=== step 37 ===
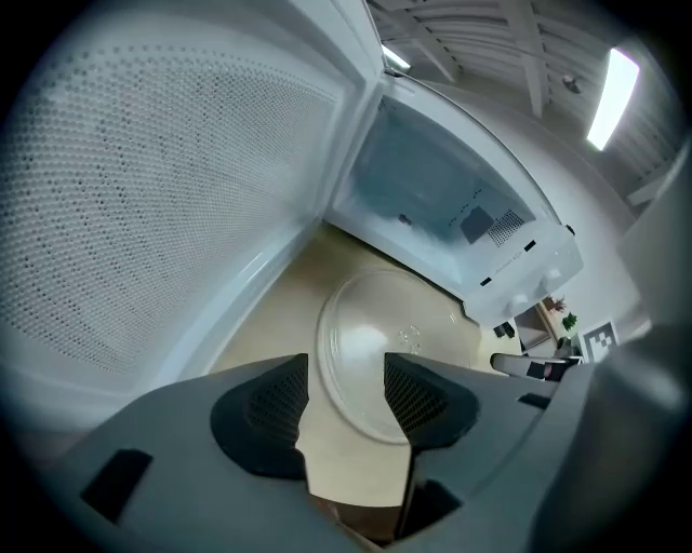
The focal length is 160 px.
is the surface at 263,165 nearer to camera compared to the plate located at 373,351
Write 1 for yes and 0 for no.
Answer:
1
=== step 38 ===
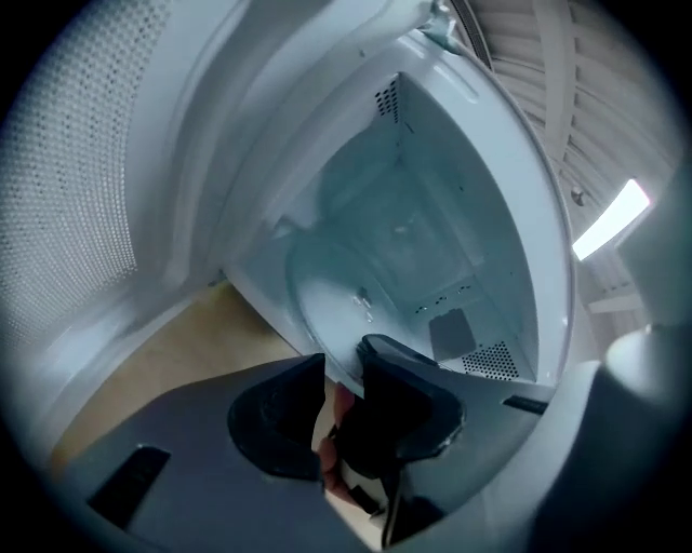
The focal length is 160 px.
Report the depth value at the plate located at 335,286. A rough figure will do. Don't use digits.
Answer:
Two hundred thirty-six millimetres
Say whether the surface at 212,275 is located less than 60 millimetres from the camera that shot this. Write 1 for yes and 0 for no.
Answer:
0
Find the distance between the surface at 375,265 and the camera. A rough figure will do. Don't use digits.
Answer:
Three hundred seventy-two millimetres
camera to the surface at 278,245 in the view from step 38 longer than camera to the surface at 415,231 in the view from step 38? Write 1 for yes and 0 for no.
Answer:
0
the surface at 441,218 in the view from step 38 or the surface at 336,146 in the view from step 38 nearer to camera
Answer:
The surface at 336,146 in the view from step 38
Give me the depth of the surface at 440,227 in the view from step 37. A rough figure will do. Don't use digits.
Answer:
Four hundred thirty-three millimetres
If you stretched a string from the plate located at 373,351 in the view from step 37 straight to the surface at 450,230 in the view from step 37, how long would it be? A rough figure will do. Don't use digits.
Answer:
Three hundred ninety-nine millimetres
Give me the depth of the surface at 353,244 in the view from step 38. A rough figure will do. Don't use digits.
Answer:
Three hundred forty millimetres
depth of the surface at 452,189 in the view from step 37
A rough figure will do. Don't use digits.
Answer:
Three hundred eighty-three millimetres
